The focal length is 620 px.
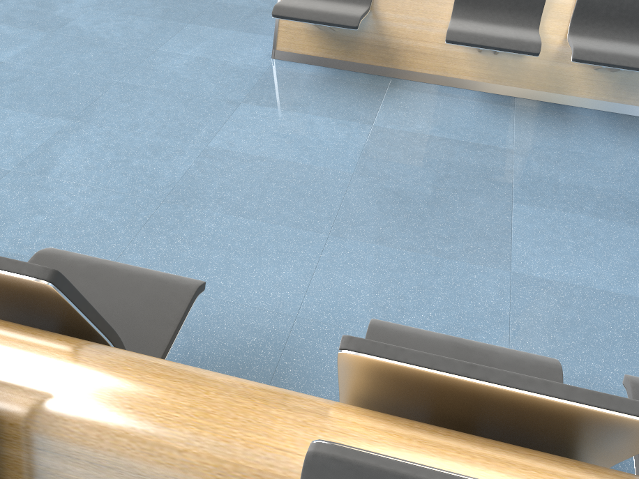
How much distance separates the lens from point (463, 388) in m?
0.92

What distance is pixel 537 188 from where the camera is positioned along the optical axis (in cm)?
291

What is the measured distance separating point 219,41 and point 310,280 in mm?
2355

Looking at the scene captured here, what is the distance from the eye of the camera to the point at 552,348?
6.98ft

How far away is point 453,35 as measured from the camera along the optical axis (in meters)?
3.29

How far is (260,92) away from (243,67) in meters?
0.34

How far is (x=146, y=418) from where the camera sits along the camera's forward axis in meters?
0.93

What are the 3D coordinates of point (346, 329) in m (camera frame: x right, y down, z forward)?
(0.09, 0.31, 2.15)

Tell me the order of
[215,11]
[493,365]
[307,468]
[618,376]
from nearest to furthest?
1. [307,468]
2. [493,365]
3. [618,376]
4. [215,11]

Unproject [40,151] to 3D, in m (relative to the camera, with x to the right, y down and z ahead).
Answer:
(-1.31, -0.41, 2.93)

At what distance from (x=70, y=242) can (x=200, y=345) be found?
0.77m

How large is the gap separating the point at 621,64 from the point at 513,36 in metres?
0.56

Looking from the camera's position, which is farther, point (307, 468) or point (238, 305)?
point (238, 305)

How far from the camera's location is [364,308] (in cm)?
223

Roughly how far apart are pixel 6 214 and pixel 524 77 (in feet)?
9.31

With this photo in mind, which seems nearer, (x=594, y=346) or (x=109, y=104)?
(x=594, y=346)

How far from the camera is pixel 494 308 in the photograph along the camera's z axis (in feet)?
7.44

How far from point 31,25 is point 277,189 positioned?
2469 millimetres

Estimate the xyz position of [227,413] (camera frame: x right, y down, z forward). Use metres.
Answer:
(-0.14, 0.26, 0.93)

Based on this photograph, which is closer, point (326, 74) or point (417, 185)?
point (417, 185)

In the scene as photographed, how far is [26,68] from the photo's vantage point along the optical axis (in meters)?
3.61

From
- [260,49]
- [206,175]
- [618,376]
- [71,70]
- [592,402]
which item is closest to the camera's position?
[592,402]

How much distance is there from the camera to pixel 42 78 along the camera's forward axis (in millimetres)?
3520
